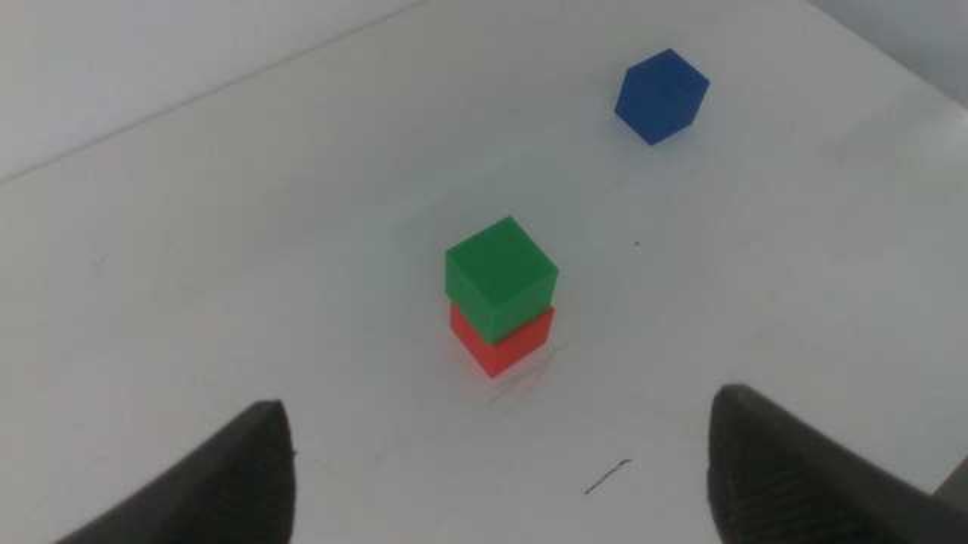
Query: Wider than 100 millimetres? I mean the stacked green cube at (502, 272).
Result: No.
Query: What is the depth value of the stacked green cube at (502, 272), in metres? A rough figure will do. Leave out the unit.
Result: 0.41
